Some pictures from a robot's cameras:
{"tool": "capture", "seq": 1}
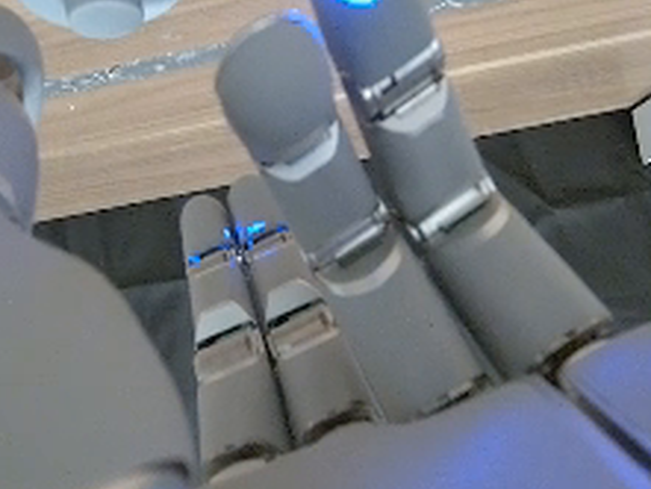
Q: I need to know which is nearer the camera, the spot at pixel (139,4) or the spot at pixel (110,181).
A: the spot at pixel (139,4)
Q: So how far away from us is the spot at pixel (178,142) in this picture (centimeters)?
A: 43.2 cm
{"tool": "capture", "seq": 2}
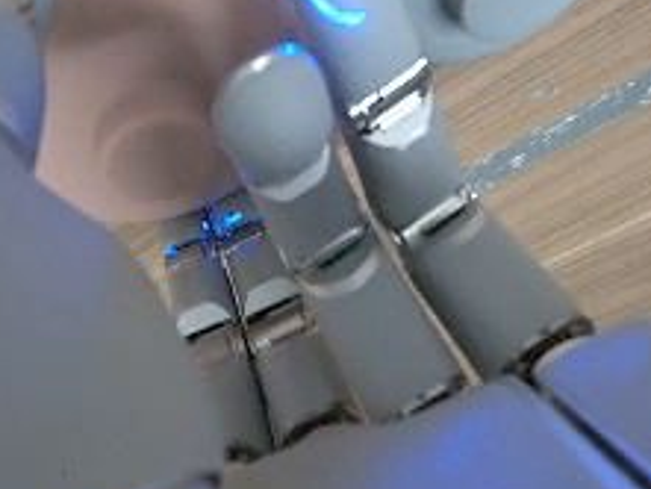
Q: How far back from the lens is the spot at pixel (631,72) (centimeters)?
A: 17.6 cm
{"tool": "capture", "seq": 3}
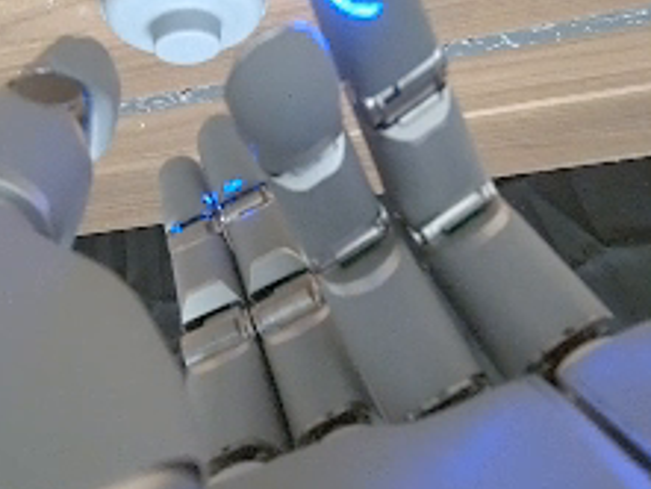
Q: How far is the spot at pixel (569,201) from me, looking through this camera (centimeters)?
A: 57.4 cm
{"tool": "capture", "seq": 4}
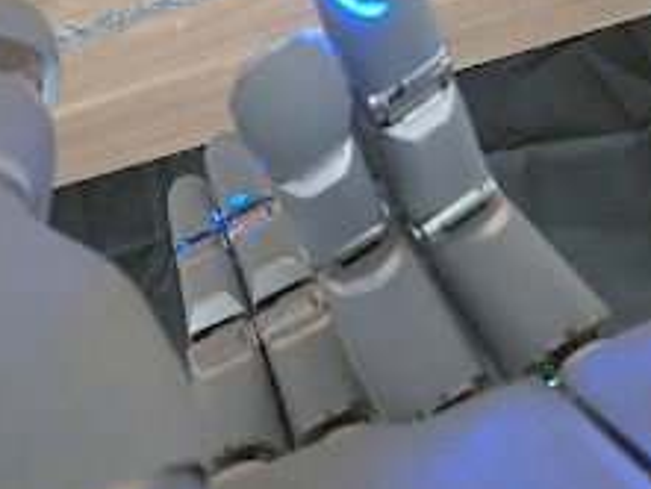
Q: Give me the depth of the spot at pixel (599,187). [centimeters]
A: 54.5 cm
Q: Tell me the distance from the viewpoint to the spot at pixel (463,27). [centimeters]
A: 47.2 cm
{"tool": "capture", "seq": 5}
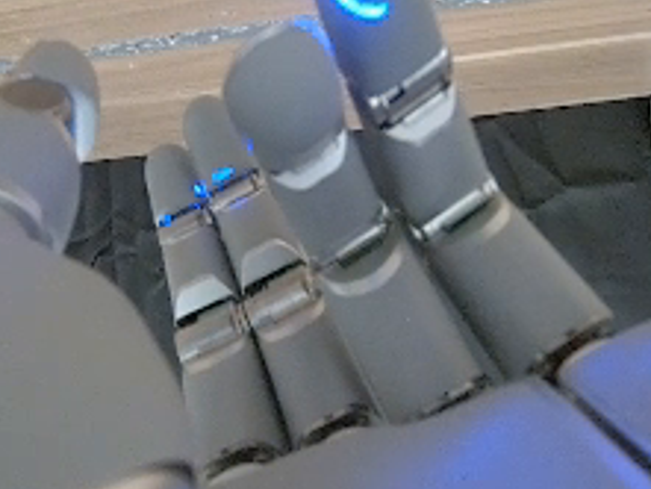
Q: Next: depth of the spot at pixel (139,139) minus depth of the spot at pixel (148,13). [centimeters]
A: 23.5 cm
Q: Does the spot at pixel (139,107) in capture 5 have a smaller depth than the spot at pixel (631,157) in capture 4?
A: yes
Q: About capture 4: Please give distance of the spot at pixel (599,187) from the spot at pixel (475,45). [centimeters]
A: 14.6 cm
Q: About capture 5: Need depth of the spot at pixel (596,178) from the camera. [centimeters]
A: 60.2 cm
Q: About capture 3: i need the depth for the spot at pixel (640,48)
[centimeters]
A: 35.9 cm
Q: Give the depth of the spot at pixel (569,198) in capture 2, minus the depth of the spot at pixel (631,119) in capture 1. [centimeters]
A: -35.9 cm
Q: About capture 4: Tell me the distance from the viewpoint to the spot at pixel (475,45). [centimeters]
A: 50.6 cm
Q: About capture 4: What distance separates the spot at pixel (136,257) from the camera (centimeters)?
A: 61.7 cm
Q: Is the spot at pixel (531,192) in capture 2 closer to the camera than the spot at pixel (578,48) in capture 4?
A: yes
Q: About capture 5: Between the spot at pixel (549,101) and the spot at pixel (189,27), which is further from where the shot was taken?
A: the spot at pixel (549,101)
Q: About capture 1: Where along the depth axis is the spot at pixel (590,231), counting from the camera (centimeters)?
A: 56.5 cm
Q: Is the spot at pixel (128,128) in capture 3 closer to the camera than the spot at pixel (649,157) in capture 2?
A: no
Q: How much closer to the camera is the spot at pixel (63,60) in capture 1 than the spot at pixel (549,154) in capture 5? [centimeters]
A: 31.5 cm
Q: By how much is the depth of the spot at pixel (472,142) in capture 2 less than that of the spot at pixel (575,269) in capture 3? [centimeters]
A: 38.8 cm
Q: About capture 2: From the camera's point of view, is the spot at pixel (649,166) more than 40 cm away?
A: no
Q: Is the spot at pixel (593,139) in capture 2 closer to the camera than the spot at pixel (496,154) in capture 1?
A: yes
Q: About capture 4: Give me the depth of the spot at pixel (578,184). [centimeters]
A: 54.7 cm
